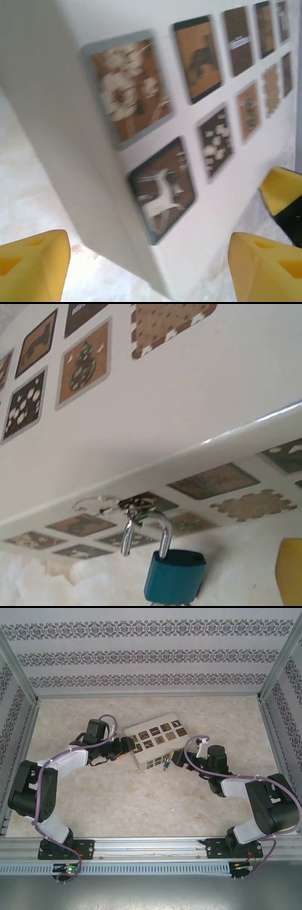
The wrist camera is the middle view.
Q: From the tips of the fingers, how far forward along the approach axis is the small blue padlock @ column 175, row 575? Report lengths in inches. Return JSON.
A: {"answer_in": 1.7}
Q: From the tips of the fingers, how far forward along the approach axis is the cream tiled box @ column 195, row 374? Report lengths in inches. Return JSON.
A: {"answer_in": 1.6}
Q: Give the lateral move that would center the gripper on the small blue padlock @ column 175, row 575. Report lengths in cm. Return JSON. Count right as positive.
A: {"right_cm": 2.3}
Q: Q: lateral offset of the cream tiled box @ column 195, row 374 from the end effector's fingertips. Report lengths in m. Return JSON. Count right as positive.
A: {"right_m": 0.023}
